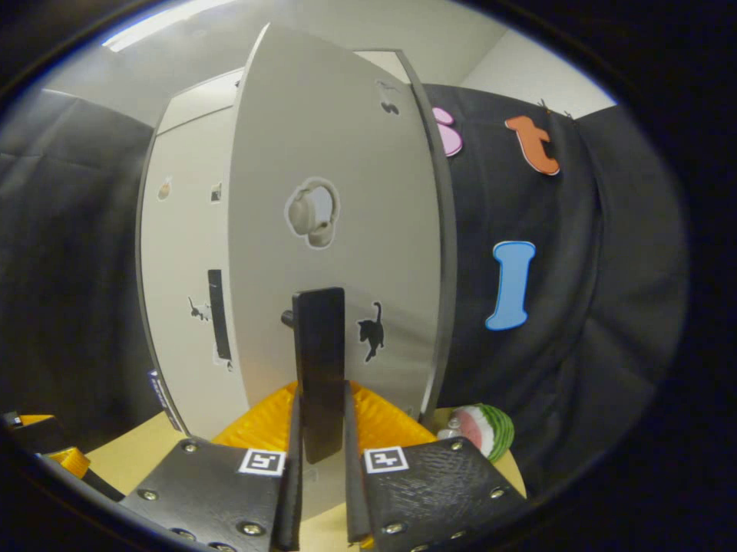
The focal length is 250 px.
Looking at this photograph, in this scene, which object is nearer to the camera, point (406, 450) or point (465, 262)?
point (406, 450)

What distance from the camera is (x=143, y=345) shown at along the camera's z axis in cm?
53.5

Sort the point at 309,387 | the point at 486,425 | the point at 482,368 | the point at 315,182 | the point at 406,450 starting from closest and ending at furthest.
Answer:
the point at 406,450 → the point at 309,387 → the point at 315,182 → the point at 486,425 → the point at 482,368

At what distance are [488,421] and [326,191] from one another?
737 mm

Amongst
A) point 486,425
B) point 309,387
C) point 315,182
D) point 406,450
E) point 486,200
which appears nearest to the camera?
point 406,450

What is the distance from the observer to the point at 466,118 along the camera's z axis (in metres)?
0.610

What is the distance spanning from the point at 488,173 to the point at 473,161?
0.061 metres

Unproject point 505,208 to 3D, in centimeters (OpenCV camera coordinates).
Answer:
(42.0, -22.4, 63.5)

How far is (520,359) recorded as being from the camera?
0.705 meters

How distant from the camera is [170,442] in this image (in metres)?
0.358

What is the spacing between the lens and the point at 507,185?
0.622 m

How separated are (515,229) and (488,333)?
0.367 m

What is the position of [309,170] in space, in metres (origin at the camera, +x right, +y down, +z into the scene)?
(-0.037, -0.081, 0.149)

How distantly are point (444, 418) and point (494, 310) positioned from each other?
0.442 meters

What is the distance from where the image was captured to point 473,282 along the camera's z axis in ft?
2.243

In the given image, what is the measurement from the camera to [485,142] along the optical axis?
611mm

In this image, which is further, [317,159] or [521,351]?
[521,351]

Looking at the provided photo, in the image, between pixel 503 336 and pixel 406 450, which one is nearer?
pixel 406 450

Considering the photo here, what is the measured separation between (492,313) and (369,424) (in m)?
0.719

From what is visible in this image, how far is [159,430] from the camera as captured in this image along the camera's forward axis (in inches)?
13.57

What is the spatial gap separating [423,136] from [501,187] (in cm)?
49.3

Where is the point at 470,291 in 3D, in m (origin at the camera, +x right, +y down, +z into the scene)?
(0.305, 0.050, 0.690)

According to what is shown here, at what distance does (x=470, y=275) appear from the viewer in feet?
2.234
